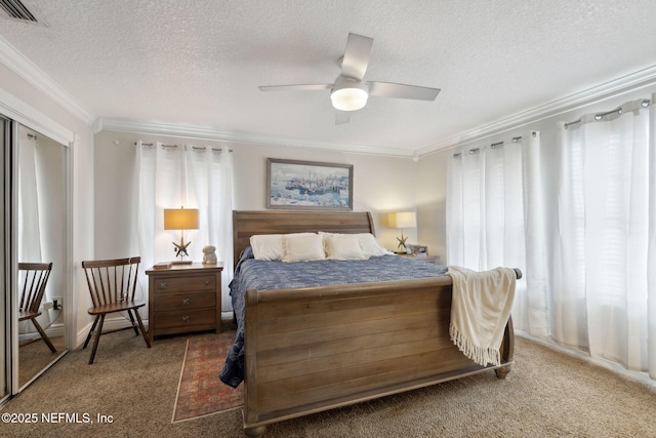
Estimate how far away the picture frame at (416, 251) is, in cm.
419.5
